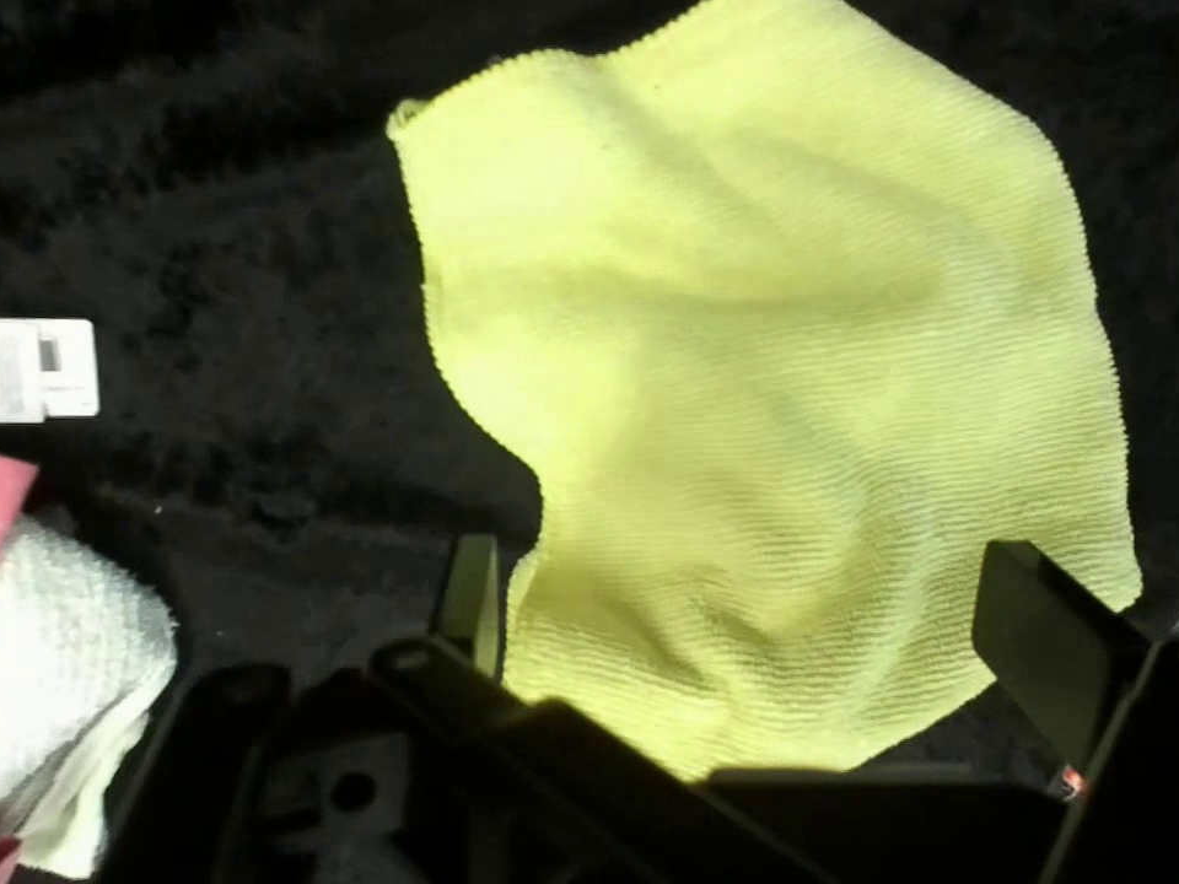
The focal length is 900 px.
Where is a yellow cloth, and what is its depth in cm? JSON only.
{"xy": [762, 344], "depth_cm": 21.1}
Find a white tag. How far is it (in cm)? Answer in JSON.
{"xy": [1, 372], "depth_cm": 27.1}
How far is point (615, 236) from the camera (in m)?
0.220
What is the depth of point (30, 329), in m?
0.269
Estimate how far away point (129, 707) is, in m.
0.304
